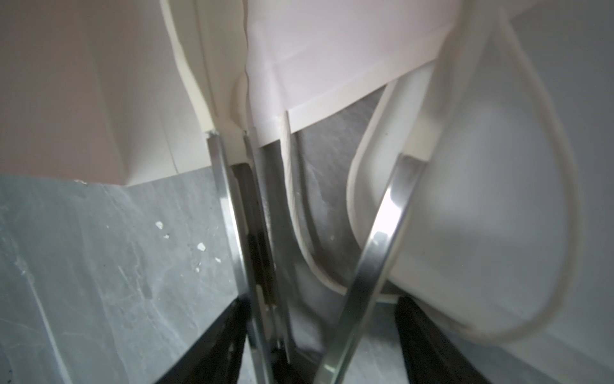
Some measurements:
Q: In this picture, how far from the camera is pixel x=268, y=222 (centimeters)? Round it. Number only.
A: 11
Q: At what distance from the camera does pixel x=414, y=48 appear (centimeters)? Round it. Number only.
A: 8
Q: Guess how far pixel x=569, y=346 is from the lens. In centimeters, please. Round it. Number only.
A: 8
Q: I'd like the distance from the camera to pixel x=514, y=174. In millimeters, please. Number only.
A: 82
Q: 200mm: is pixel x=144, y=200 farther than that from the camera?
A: no
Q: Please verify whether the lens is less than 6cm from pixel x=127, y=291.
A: no
